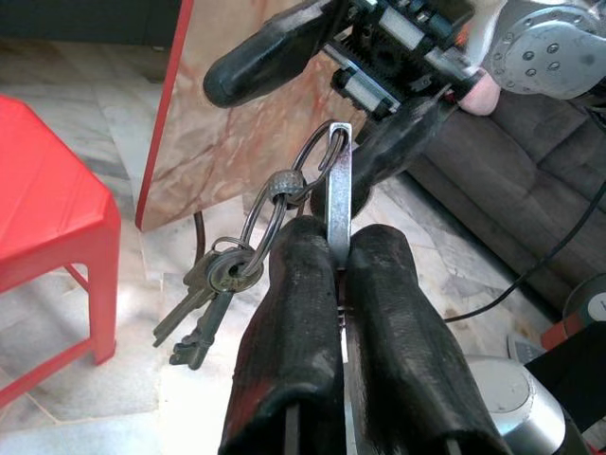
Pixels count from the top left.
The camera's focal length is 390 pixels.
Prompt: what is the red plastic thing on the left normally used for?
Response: it looks like a stool, so it's normally for sitting on.

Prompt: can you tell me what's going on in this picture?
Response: two robot grippers with dark fingers are close together around a shiny metal bar and a metal ring, in a room with a marble-look floor.

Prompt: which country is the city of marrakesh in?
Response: morocco

Prompt: Of the surface at (x=298, y=273) and the carabiner located at (x=338, y=190), which is a longer way from the camera?
Response: carabiner located at (x=338, y=190)

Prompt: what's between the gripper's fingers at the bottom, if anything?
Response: a flat, shiny silver metal bar.

